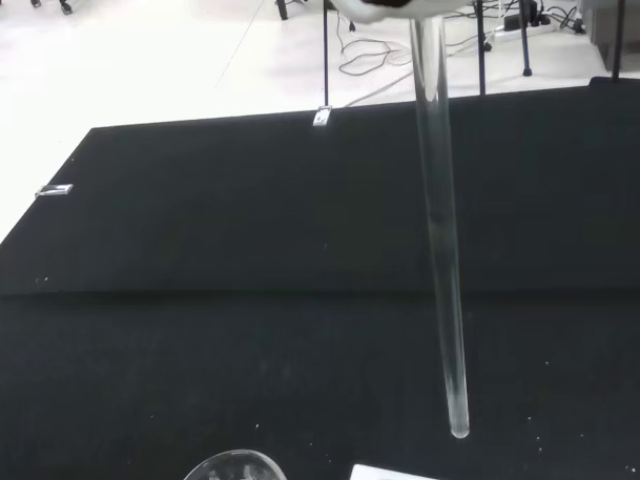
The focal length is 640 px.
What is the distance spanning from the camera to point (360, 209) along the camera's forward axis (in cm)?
67.8

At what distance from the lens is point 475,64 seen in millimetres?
2428

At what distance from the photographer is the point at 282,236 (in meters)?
0.667

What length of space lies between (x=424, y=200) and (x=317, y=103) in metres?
1.815

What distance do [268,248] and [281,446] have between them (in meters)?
0.229

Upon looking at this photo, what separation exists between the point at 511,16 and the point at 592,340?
235.1 centimetres

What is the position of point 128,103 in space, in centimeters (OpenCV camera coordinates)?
(-79.8, -57.2, 269.7)

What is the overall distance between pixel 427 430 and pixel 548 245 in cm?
22.3

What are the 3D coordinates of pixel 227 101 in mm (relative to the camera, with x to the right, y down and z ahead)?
(-367, -552, 2555)

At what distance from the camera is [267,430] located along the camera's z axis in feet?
1.623

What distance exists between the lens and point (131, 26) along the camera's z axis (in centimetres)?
333.9

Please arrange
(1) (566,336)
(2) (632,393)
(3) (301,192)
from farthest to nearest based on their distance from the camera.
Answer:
(3) (301,192), (1) (566,336), (2) (632,393)

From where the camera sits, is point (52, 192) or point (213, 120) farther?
point (213, 120)

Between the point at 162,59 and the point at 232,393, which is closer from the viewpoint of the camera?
the point at 232,393

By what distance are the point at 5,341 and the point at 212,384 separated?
0.229m

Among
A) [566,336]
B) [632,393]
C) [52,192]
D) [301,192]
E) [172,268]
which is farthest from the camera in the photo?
[52,192]

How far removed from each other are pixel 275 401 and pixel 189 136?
0.462 meters

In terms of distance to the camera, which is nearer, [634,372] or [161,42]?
[634,372]

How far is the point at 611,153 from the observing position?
0.677 meters

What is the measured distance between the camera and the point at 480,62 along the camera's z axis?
211.4 centimetres

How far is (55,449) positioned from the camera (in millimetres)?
516

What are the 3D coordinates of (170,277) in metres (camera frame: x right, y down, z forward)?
(-0.151, 0.038, 0.649)

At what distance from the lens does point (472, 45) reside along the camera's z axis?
254.2cm
